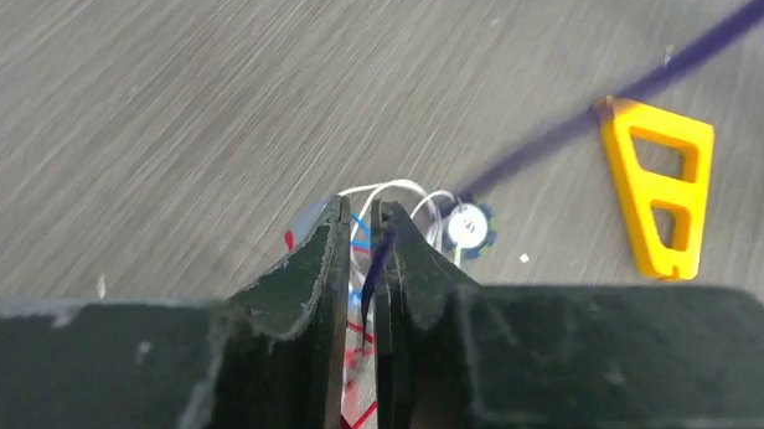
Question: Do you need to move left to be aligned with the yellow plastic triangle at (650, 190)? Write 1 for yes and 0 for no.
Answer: 0

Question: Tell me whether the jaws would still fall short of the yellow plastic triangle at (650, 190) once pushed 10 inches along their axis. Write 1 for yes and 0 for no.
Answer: 0

